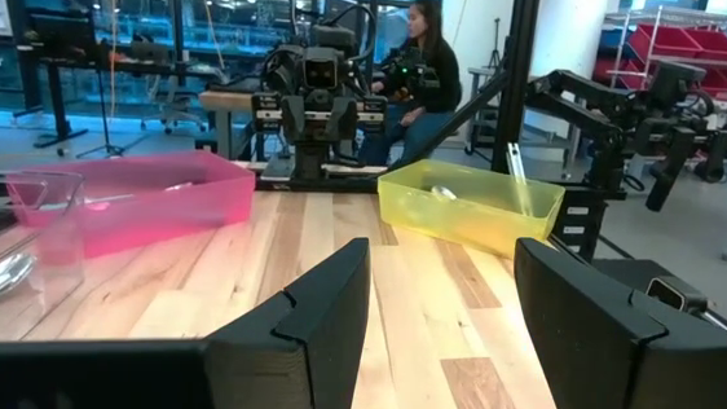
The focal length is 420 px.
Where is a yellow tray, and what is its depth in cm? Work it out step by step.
Pixel: (501, 211)
Edge pixels: (377, 188), (552, 224)
Size in the image = √((552 − 377)² + (224 − 188)²) = 179 px
Physical size ≈ 24.9 cm
Distance = focal length × physical size ÷ size in the image = 420 × 24.9 ÷ 179 = 58.4 cm
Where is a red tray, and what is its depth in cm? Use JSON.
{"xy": [677, 44], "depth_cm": 399.0}
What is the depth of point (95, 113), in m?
3.94
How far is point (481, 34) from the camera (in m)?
4.36
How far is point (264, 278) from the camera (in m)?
0.46
